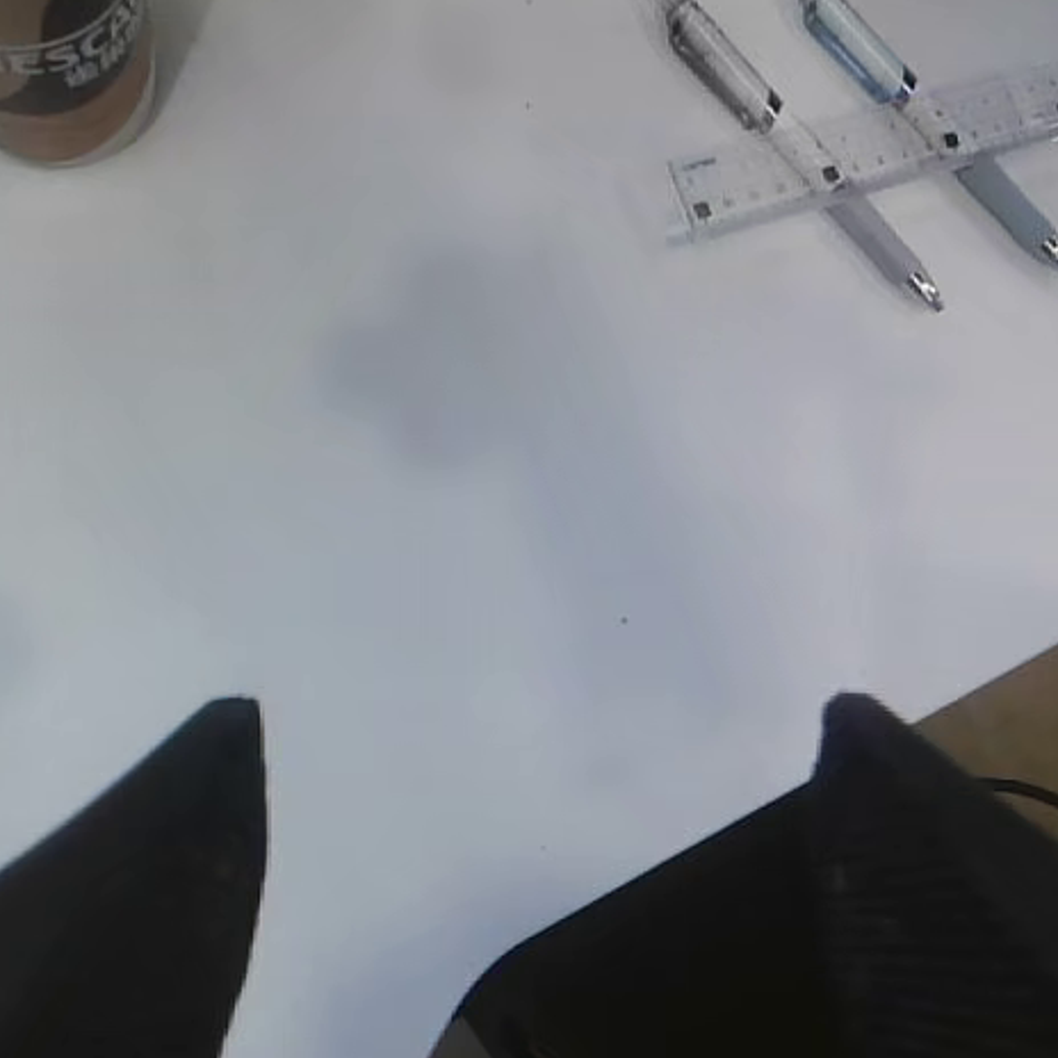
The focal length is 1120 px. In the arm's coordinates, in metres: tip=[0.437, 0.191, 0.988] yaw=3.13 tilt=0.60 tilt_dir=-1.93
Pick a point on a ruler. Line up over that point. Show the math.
Ruler: pixel (755, 181)
Where the gripper would land: (362, 723)
Error right in the picture ~ 0.126 m
Error up in the picture ~ 0.181 m
Picture right, in the arm's axes = (cos(yaw), sin(yaw)) = (cos(3.13), sin(3.13)) = (-1.000, 0.012)
Picture up, in the arm's axes = (-sin(yaw), cos(yaw)) = (-0.012, -1.000)
Move = error right * picture right + error up * picture up = 0.126 * (-1.000, 0.012) + 0.181 * (-0.012, -1.000) = (-0.128, -0.179) m
Goal = tip + move = (0.437, 0.191) + (-0.128, -0.179) = (0.309, 0.012) m
Distance to move = sqrt((-0.128)**2 + (-0.179)**2) = 0.220 m
Lined up already (within 0.02 m)? 0.220 >= 0.02, so no
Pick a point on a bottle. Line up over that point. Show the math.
Bottle: pixel (42, 51)
Where the gripper would land: (362, 723)
Error right in the picture ~ -0.088 m
Error up in the picture ~ 0.162 m
Picture right, in the arm's axes = (cos(yaw), sin(yaw)) = (cos(3.13), sin(3.13)) = (-1.000, 0.012)
Picture up, in the arm's axes = (-sin(yaw), cos(yaw)) = (-0.012, -1.000)
Move = error right * picture right + error up * picture up = -0.088 * (-1.000, 0.012) + 0.162 * (-0.012, -1.000) = (0.086, -0.163) m
Goal = tip + move = (0.437, 0.191) + (0.086, -0.163) = (0.523, 0.028) m
Distance to move = sqrt(0.086**2 + (-0.163)**2) = 0.184 m
Lined up already (within 0.02 m)? 0.184 >= 0.02, so no
